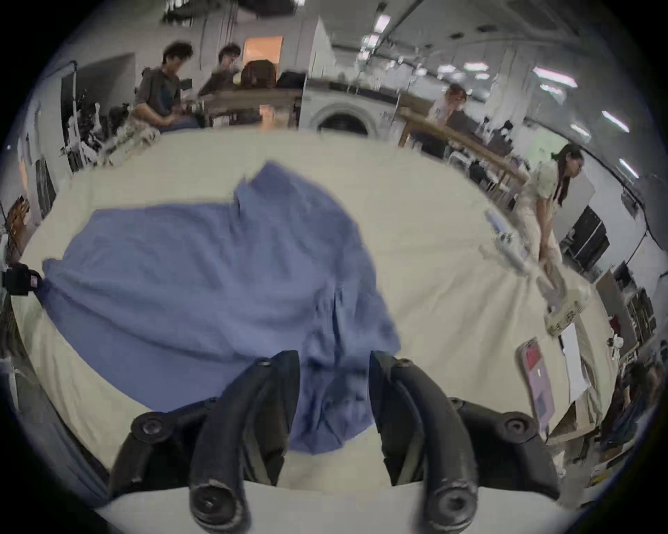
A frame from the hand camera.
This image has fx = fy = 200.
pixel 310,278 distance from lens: 213 millimetres
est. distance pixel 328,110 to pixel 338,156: 758 millimetres
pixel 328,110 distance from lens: 935 millimetres
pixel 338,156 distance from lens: 501 millimetres
